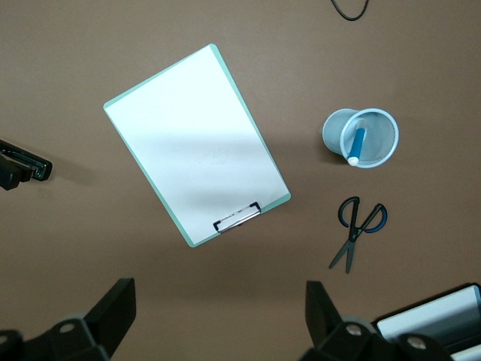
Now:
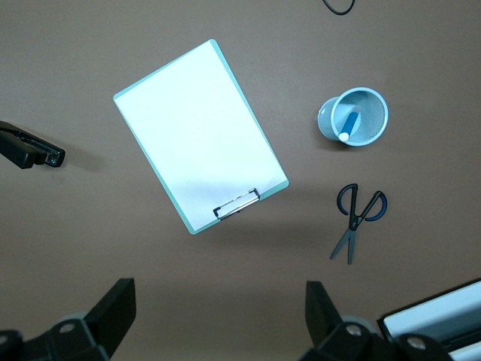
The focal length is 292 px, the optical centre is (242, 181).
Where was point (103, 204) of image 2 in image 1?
[96, 217]
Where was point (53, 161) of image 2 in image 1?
[40, 174]
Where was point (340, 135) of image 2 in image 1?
[349, 159]
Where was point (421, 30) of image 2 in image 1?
[433, 39]
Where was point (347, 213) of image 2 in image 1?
[347, 226]
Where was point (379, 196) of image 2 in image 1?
[379, 209]
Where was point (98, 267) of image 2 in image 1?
[94, 280]
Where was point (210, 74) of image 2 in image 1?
[210, 82]
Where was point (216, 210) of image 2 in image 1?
[216, 224]
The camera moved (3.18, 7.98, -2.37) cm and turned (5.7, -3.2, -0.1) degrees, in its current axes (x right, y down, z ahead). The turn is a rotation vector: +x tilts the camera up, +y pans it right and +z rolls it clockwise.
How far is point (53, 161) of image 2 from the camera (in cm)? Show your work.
Match in image 1: (40, 174)
Lens distortion: small
Without the rotation = (40, 174) rotated by (-5.7, 3.2, 0.1) degrees = (63, 203)
Disparity in y = 203 - 161 = 42 px
Pixels from centre = 203 - 181 = 22 px
Depth = (focal length · move down - pixels from centre · move ahead) / disparity = (292 · 7.98 - 22 · (-2.37)) / 42 = (2330.16 - (-52.14)) / 42 = 2382.3 / 42 = 56.7 cm
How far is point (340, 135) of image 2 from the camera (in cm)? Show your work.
Match in image 1: (349, 159)
Lens distortion: small
Without the rotation = (349, 159) rotated by (-5.7, 3.2, 0.1) degrees = (368, 188)
Disparity in y = 188 - 135 = 53 px
Pixels from centre = 188 - 181 = 7 px
Depth = (focal length · move down - pixels from centre · move ahead) / disparity = (292 · 7.98 - 7 · (-2.37)) / 53 = (2330.16 - (-16.59)) / 53 = 2346.75 / 53 = 44.3 cm
